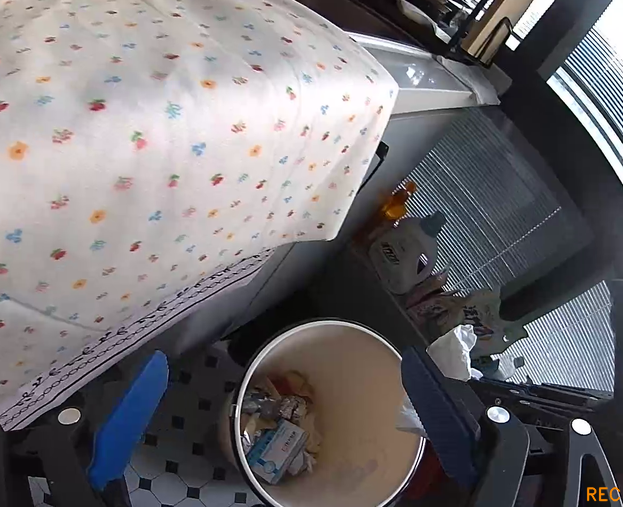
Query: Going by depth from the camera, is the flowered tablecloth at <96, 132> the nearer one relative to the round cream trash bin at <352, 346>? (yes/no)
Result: Yes.
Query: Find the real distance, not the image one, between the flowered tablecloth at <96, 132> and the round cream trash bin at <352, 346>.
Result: ~0.380 metres.
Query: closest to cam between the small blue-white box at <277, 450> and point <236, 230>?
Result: Point <236, 230>.
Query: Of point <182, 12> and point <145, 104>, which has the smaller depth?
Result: Point <145, 104>.
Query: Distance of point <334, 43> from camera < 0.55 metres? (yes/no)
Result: Yes.
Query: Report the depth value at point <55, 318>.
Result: ~0.141 metres.
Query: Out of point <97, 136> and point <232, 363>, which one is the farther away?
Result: Point <232, 363>.
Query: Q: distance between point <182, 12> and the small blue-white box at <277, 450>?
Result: ~0.551 metres.
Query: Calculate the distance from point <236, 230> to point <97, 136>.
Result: ~0.145 metres.
